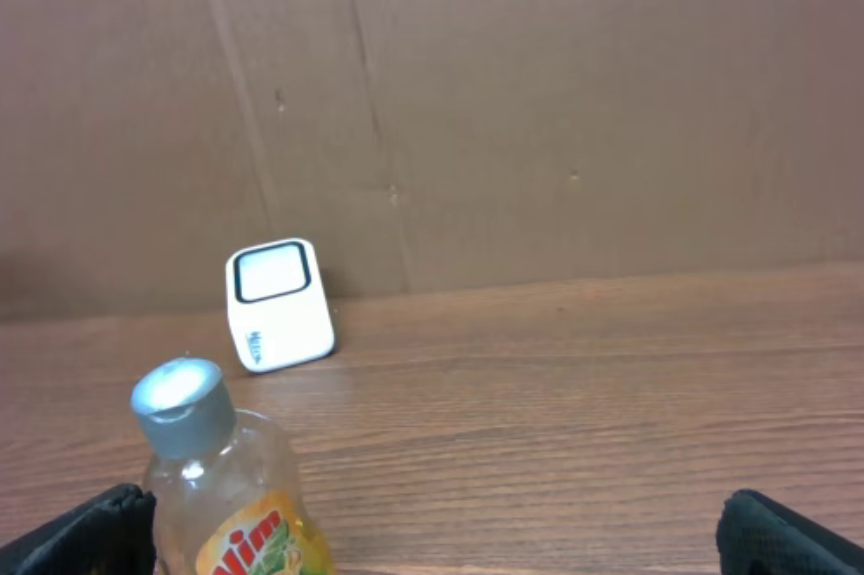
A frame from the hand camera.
Robot self-check: advance 10 centimetres in gripper direction; still short of the bottle at 244,558? Answer: nope
Is the bottle at 244,558 on the gripper's right or left side? Answer: Left, no doubt.
wrist camera: gripper needs up or down to point at the bottle at 244,558? Answer: Go down.
